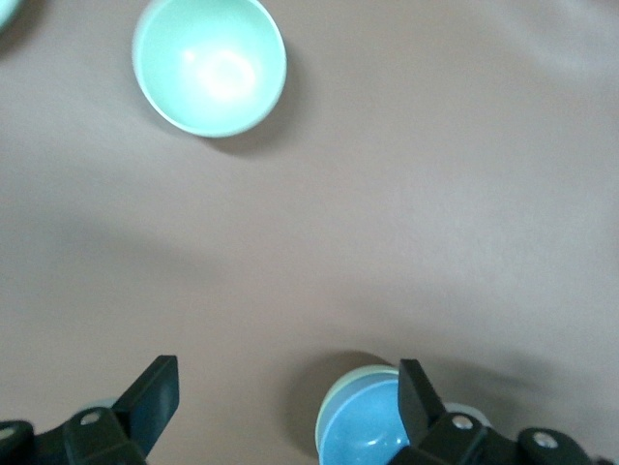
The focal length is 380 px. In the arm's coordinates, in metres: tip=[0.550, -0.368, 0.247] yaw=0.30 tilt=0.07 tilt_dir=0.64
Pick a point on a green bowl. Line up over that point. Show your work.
Green bowl: at (209, 57)
Spot straight below the gripper: (288, 279)
Error right in the picture ≈ -0.076 m
Error up in the picture ≈ 0.232 m
Picture right, in the arm's axes = (cos(yaw), sin(yaw)) = (cos(0.30), sin(0.30)) = (0.955, 0.296)
Picture up, in the arm's axes = (-sin(yaw), cos(yaw)) = (-0.296, 0.955)
Move = error right × picture right + error up × picture up = -0.076 × (0.955, 0.296) + 0.232 × (-0.296, 0.955) = (-0.141, 0.199) m
New position = tip + move = (0.550, -0.368) + (-0.141, 0.199) = (0.409, -0.169) m
Length of the move = √((-0.141)² + 0.199²) = 0.244 m
Lined up before moving (within 0.02 m)? 0.244 ≥ 0.02, so no
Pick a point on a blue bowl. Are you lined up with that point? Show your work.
Blue bowl: at (360, 428)
Spot straight below the gripper: (288, 279)
Error right in the picture ≈ 0.075 m
Error up in the picture ≈ -0.161 m
Picture right, in the arm's axes = (cos(yaw), sin(yaw)) = (cos(0.30), sin(0.30)) = (0.955, 0.296)
Picture up, in the arm's axes = (-sin(yaw), cos(yaw)) = (-0.296, 0.955)
Move = error right × picture right + error up × picture up = 0.075 × (0.955, 0.296) + (-0.161) × (-0.296, 0.955) = (0.119, -0.132) m
New position = tip + move = (0.550, -0.368) + (0.119, -0.132) = (0.669, -0.500) m
Length of the move = √(0.119² + (-0.132)²) = 0.178 m
Lined up (within 0.02 m)? 0.178 ≥ 0.02, so no
